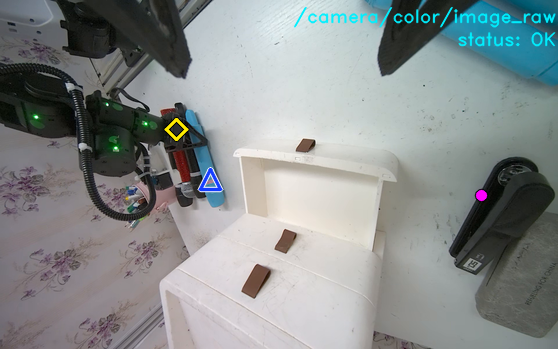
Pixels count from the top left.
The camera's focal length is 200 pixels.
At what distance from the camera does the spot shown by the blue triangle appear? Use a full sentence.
The depth at the spot shown by the blue triangle is 505 mm.
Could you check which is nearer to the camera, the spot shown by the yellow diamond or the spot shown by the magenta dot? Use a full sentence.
Between the spot shown by the yellow diamond and the spot shown by the magenta dot, the lens is nearest to the spot shown by the magenta dot.
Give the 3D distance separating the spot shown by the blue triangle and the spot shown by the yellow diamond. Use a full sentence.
The distance separating the spot shown by the blue triangle and the spot shown by the yellow diamond is roughly 139 mm.
